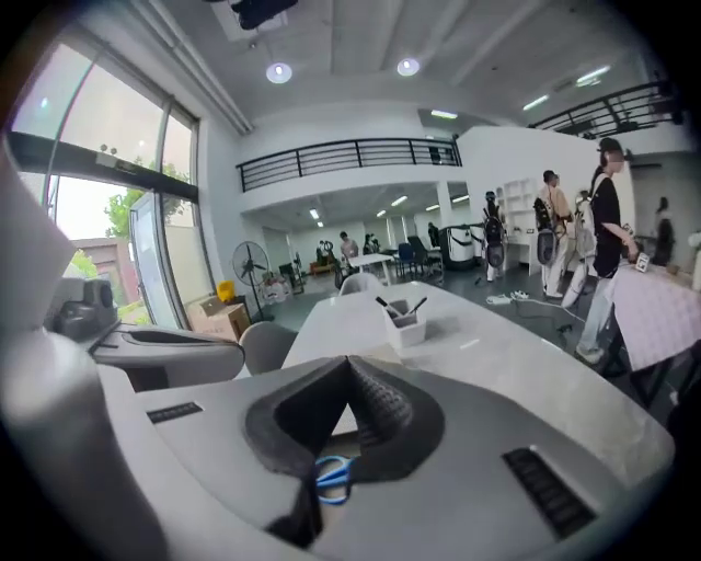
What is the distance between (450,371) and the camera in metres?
0.29

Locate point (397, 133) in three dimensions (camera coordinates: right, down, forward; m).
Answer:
(1.162, -3.726, 3.401)

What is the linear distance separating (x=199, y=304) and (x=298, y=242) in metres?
5.03

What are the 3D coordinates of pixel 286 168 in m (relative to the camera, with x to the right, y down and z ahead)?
(-1.570, -2.595, 3.377)

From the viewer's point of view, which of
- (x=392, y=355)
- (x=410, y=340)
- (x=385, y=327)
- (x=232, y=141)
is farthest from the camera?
(x=232, y=141)

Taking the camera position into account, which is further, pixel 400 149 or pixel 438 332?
pixel 400 149

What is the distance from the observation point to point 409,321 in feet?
1.49

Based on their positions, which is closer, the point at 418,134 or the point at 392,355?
the point at 392,355

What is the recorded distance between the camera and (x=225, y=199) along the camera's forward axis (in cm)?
274.6

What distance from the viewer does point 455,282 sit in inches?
111.04

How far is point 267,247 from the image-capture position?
16.013 feet

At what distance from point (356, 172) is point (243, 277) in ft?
10.66

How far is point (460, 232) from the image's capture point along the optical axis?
314.2 cm

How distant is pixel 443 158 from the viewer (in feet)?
11.88

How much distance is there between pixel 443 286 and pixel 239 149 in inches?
223.55

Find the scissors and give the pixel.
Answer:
[331,477]

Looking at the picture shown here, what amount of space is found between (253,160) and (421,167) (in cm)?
412.3

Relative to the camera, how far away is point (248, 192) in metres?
3.29
